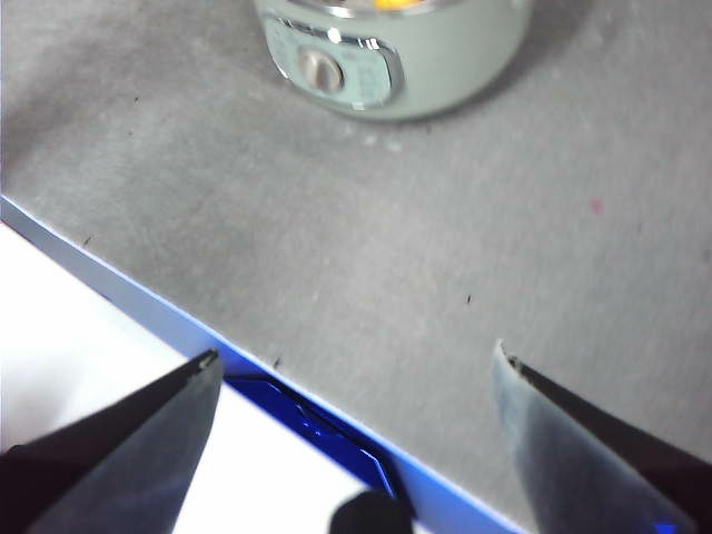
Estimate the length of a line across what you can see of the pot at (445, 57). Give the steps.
Physical size ≈ 20.1 cm
Opposite edges: (272, 61), (510, 61)
Size in the image = 510 - 272 = 238 px
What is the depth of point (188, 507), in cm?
37.7
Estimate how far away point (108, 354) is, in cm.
42.7
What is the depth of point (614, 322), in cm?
37.7
